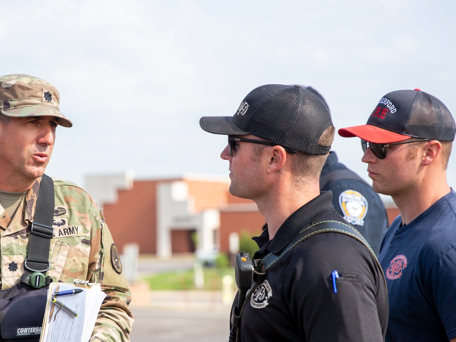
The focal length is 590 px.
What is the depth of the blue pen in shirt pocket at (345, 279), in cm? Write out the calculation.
Opposite edges: (331, 280), (357, 280)
Physical span parallel to the image plane ~ 6.9 cm
Span in the image = 357 - 331 = 26 px
Distance = focal length * physical span / span in the image = 590 * 6.9 / 26 = 156.6 cm
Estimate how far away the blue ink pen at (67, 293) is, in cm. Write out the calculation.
Opposite edges: (52, 295), (82, 289)
Physical span parallel to the image plane ~ 12.6 cm
Span in the image = sqrt((82 - 52)**2 + (295 - 289)**2) = 31 px
Distance = focal length * physical span / span in the image = 590 * 12.6 / 31 = 239.8 cm
